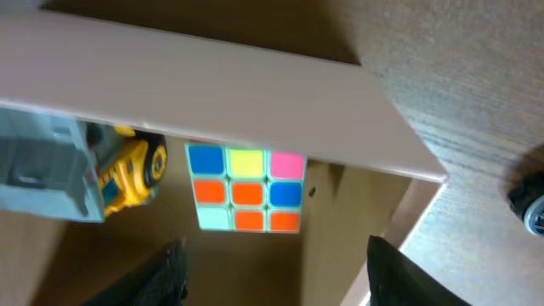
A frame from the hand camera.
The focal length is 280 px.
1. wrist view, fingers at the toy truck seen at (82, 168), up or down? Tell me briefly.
Shift up.
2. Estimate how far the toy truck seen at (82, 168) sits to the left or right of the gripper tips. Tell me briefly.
About 8.1 cm to the left, I think.
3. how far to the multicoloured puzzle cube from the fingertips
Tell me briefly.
roughly 4.6 cm
